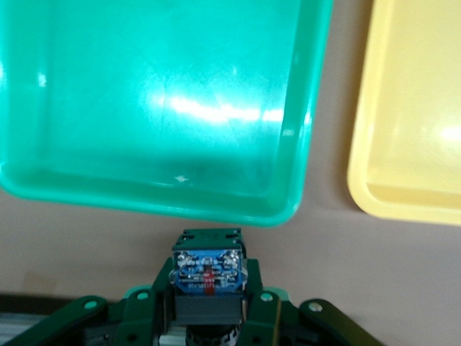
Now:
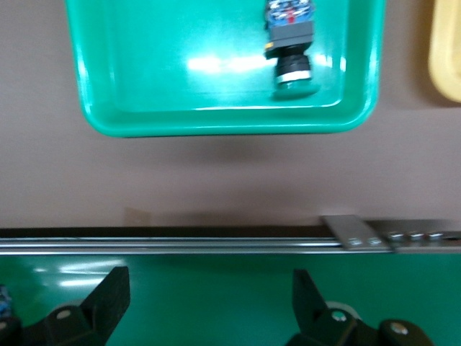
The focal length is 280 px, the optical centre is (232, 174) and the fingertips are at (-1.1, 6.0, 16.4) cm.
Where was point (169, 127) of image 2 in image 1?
[88, 199]
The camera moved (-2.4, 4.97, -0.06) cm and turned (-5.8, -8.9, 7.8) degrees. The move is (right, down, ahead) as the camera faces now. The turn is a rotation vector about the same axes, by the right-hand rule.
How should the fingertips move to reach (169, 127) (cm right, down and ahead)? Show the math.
In image 1: (88, 199)
Lens distortion: small
Corrected for the turn = (88, 199) rotated by (5.8, 8.9, -7.8) degrees = (142, 185)
Shift in y = 185 - 127 = 58 px
Pixels from centre = 185 - 174 = 11 px
Depth = (focal length * move down - pixels from centre * move ahead) / shift = (280 * 4.97 - 11 * (-0.06)) / 58 = (1391.6 - (-0.66)) / 58 = 1392.26 / 58 = 24.0 cm
Right of the camera = (x - centre x) * depth / focal length = (169 - 232) * 24.0 / 280 = -5.4 cm
Down from the camera = (y - centre y) * depth / focal length = (127 - 174) * 24.0 / 280 = -4.0 cm
From the fingertips = (right, down, depth) - fingertips = (-5.4, -4.0, 24.0) - (-1.1, 6.0, 16.4) = (-4.3, -10.0, 7.6) cm
Would closing now pinch that exact spot? no
